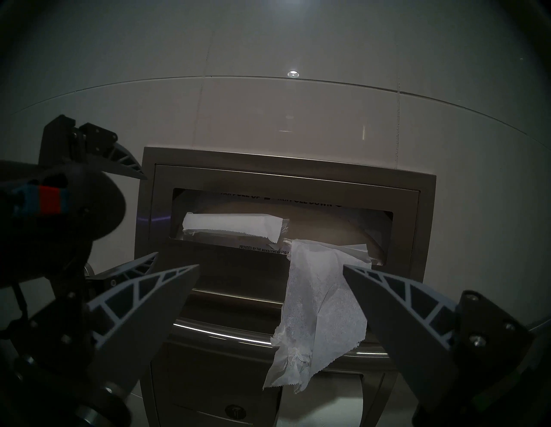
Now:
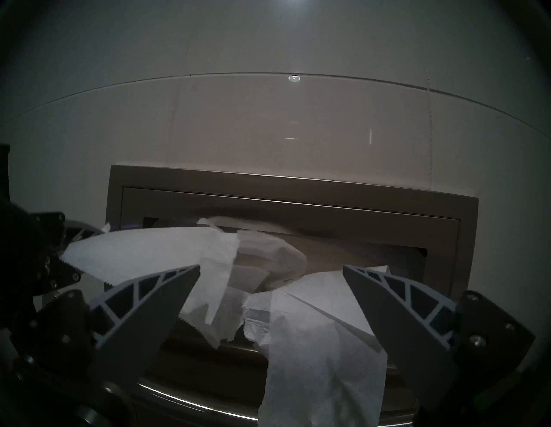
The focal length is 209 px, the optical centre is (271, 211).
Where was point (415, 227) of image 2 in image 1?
[383, 196]
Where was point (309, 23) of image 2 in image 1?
[306, 37]
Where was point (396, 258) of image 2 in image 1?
[373, 222]
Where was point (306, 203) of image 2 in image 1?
[301, 177]
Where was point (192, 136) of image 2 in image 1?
[213, 125]
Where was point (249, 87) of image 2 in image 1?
[259, 88]
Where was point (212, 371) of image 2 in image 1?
[224, 315]
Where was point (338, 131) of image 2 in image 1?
[326, 124]
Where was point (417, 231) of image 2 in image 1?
[384, 199]
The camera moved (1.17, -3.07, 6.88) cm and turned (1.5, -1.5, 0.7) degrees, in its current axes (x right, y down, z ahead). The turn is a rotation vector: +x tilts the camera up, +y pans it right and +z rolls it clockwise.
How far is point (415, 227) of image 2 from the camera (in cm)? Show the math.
In image 1: (383, 196)
Lens distortion: too large to triangulate
Estimated depth ~ 19.5 cm
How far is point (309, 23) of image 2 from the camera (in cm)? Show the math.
In image 1: (306, 37)
Lens distortion: too large to triangulate
Estimated depth ~ 21.3 cm
